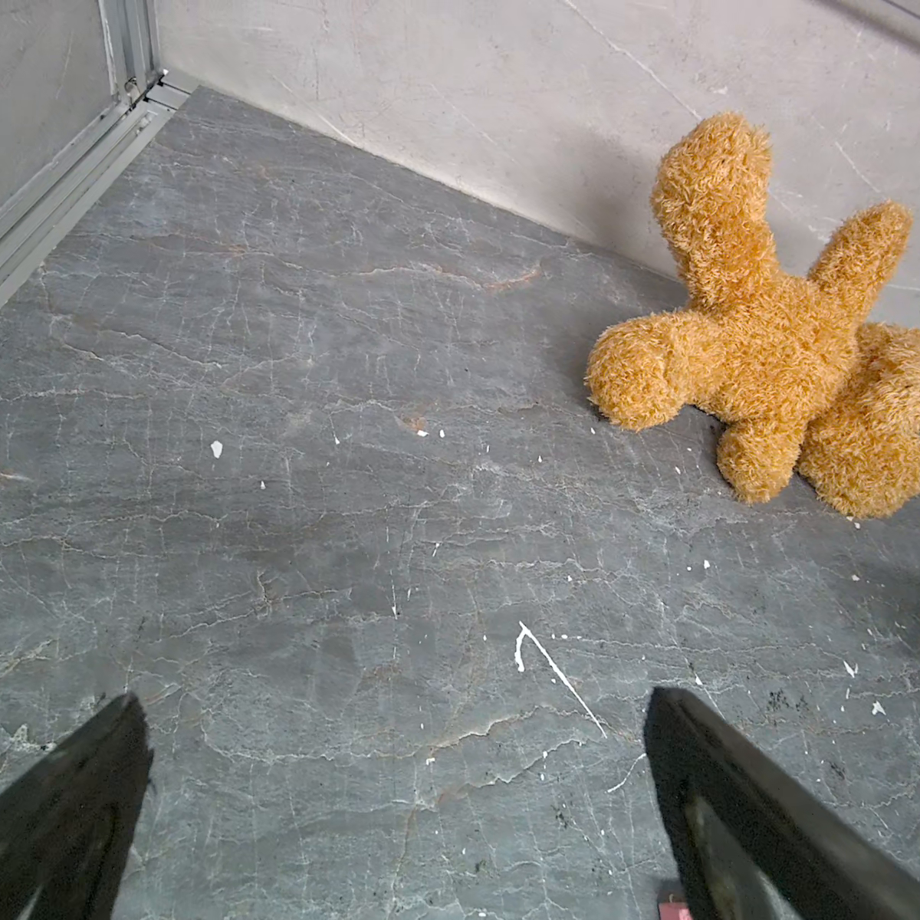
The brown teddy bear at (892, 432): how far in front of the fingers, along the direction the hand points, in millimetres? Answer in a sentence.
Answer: The approach-axis offset between the TCP and the brown teddy bear at (892, 432) is 258 millimetres.
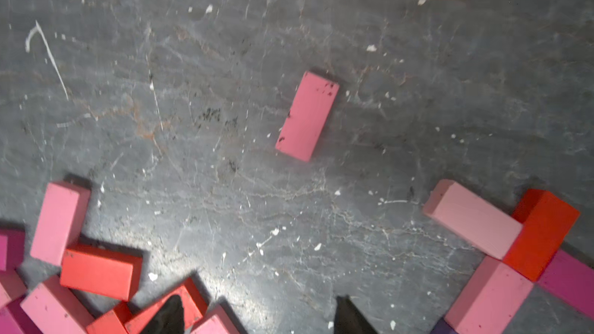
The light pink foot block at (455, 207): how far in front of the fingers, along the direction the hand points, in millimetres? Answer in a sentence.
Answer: The approach-axis offset between the TCP and the light pink foot block at (455, 207) is 94 millimetres.
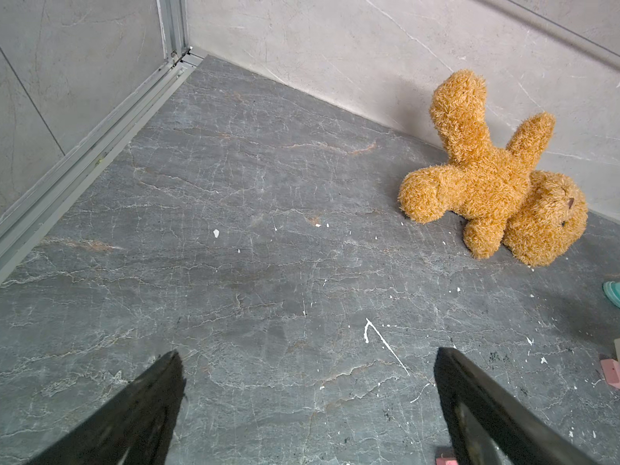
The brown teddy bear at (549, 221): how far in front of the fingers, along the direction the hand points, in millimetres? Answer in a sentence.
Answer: The approach-axis offset between the TCP and the brown teddy bear at (549, 221) is 265 millimetres.
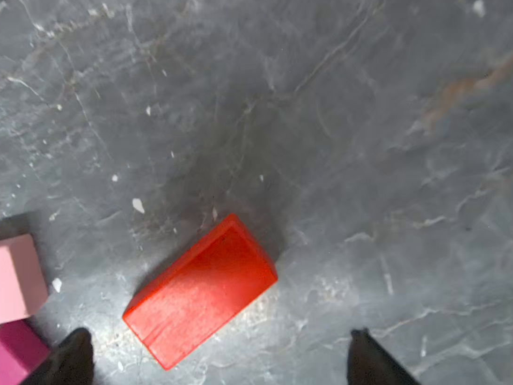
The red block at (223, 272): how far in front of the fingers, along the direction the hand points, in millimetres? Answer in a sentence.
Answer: The approach-axis offset between the TCP and the red block at (223, 272) is 28 millimetres.
